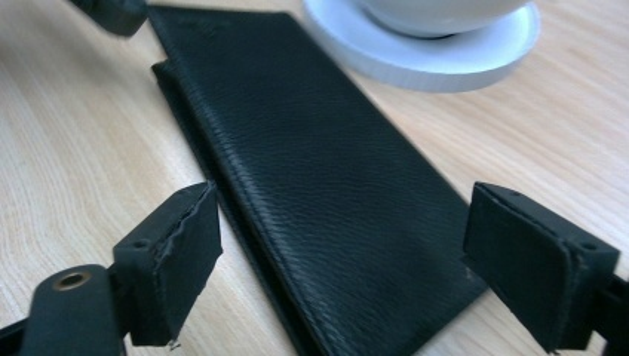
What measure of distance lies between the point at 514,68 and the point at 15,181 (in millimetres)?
293

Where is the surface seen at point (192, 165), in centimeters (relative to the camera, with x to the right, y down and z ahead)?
(-6.1, -0.6, 16.2)

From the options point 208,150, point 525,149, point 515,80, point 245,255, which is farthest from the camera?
point 515,80

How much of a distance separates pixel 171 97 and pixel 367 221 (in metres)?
0.129

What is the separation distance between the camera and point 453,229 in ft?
0.437

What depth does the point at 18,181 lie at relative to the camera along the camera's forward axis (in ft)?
0.495

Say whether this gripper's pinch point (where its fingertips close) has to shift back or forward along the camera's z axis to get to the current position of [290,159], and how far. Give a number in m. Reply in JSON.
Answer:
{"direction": "forward", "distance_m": 0.038}

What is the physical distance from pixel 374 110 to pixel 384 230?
3.06 inches

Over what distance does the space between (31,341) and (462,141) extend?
0.189 metres

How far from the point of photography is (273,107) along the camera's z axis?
0.546ft

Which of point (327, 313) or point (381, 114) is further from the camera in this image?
point (381, 114)

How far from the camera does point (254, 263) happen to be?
13.6 centimetres

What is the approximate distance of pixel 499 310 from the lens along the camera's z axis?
13.6cm

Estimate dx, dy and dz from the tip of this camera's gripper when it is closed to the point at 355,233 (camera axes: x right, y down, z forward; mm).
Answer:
(7, 15, 14)

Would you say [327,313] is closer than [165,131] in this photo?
Yes

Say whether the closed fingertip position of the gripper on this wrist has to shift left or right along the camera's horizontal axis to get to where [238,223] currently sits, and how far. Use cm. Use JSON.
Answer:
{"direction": "left", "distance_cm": 4.2}

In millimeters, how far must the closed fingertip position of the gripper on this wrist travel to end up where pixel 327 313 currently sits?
42

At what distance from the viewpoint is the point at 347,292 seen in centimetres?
12.0

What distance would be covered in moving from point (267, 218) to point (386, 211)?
0.050 metres

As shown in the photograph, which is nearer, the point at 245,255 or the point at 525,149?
the point at 245,255

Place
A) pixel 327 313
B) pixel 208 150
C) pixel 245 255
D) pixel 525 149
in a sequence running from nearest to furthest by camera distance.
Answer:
pixel 327 313
pixel 245 255
pixel 208 150
pixel 525 149

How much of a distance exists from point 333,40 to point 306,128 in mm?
78

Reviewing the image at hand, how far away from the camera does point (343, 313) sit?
0.379ft

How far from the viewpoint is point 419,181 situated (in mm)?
154

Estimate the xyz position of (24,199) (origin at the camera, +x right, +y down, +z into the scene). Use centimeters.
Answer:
(-13.3, 1.0, 14.7)

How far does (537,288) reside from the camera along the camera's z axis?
69 millimetres

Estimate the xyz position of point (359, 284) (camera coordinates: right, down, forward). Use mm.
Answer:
(17, 40, 122)
